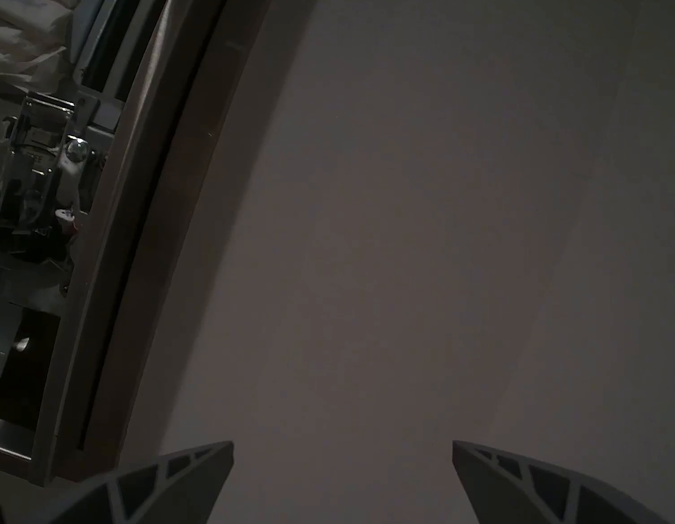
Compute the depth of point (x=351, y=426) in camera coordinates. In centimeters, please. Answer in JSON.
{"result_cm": 29.4}
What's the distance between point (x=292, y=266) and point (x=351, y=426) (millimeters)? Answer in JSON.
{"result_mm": 119}
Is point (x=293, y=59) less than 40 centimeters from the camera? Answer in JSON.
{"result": true}
